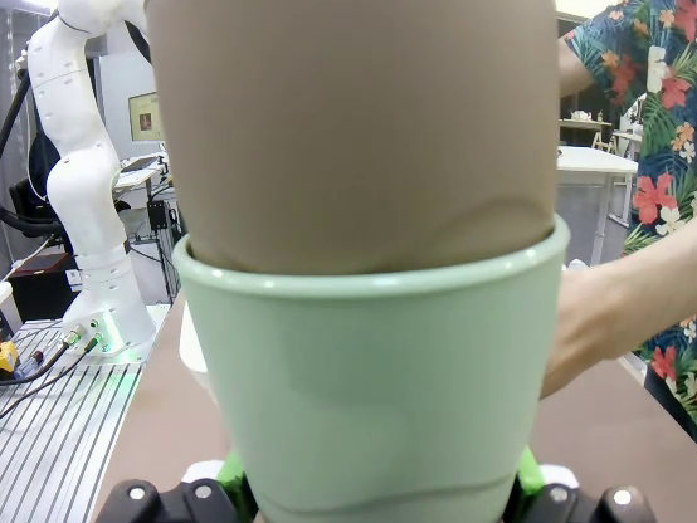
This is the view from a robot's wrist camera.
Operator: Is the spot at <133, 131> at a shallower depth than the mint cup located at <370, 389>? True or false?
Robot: false
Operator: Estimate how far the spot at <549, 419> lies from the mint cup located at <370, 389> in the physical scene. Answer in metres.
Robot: The segment joining the mint cup located at <370, 389> and the spot at <549, 419> has a length of 0.434 metres.
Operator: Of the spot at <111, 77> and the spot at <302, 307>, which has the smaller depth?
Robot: Looking at the spot at <111, 77> and the spot at <302, 307>, the camera sits closer to the spot at <302, 307>.
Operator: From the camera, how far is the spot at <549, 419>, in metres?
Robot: In this image, the depth of the spot at <549, 419> is roughly 0.418 metres.
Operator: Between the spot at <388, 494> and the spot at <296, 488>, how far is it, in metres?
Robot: The estimated distance from the spot at <388, 494> to the spot at <296, 488> is 0.018 metres.
